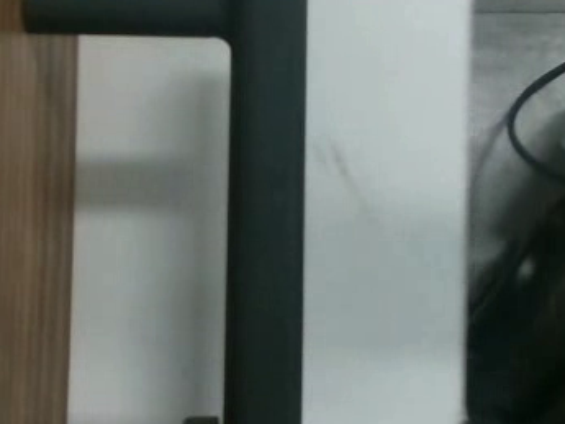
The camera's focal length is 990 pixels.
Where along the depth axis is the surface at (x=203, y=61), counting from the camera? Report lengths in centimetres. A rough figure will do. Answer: 27 centimetres or so.
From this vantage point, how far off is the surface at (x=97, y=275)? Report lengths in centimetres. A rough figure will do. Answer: I'd estimate 26 centimetres.
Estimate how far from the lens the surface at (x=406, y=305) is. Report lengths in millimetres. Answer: 263 millimetres or so.
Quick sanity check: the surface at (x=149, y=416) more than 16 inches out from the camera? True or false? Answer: False.
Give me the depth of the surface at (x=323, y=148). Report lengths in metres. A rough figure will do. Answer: 0.27 metres from the camera.
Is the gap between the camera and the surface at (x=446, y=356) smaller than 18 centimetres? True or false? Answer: False.
